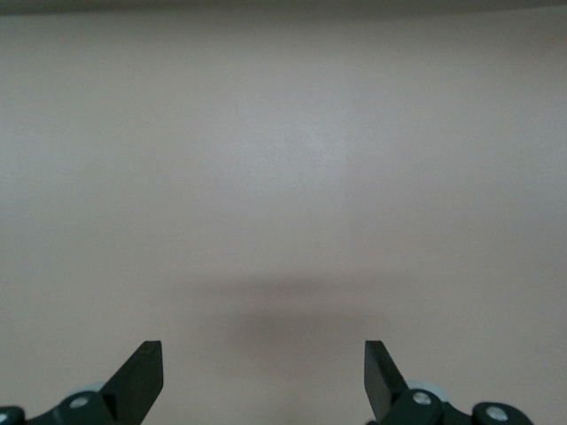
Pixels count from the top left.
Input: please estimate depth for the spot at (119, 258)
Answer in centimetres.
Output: 62 cm
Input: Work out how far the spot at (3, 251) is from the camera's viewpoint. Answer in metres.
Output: 0.63 m
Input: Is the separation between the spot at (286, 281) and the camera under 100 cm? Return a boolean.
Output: True
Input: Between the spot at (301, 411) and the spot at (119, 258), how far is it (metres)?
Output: 0.44 m
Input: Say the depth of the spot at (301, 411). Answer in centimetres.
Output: 63 cm
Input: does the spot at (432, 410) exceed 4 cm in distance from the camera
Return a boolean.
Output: True
